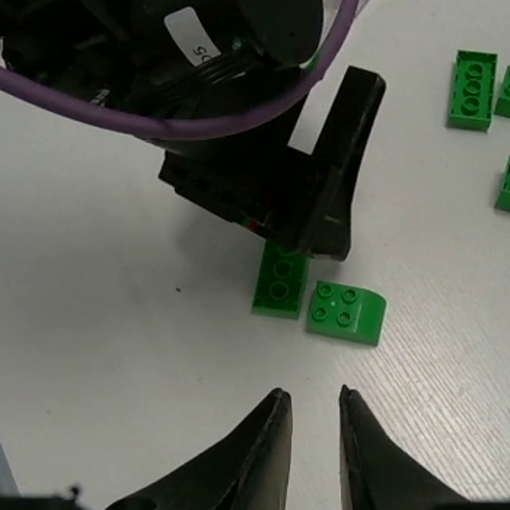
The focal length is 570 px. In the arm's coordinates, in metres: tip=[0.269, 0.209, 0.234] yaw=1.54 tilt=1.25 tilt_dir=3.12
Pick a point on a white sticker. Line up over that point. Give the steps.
White sticker: at (185, 32)
Going straight down, the gripper lands at: (336, 490)
Offset right in the image ≈ -0.045 m
Offset up in the image ≈ 0.122 m
Image right, in the arm's axes = (cos(yaw), sin(yaw)) = (cos(1.54), sin(1.54)) = (0.031, 1.000)
Image up, in the arm's axes = (-sin(yaw), cos(yaw)) = (-1.000, 0.031)
Move = offset right * image right + offset up * image up = -0.045 * (0.031, 1.000) + 0.122 * (-1.000, 0.031) = (-0.123, -0.041) m
Target = tip + move = (0.269, 0.209) + (-0.123, -0.041) = (0.146, 0.168) m
Distance to move = sqrt((-0.123)^2 + (-0.041)^2) = 0.130 m
Lined up before the move (within 0.02 m)? 0.130 >= 0.02, so no
